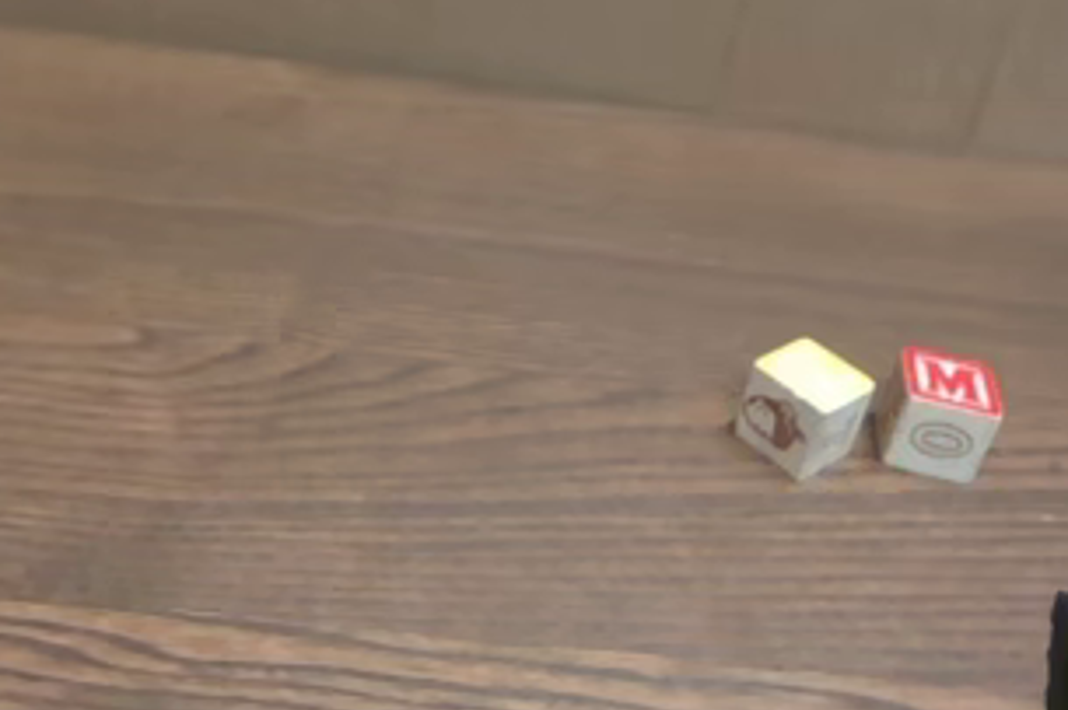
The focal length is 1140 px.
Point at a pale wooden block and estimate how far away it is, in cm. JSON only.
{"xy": [810, 389], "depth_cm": 36.7}
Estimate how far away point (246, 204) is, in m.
0.482
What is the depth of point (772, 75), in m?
0.624
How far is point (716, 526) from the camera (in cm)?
35.0
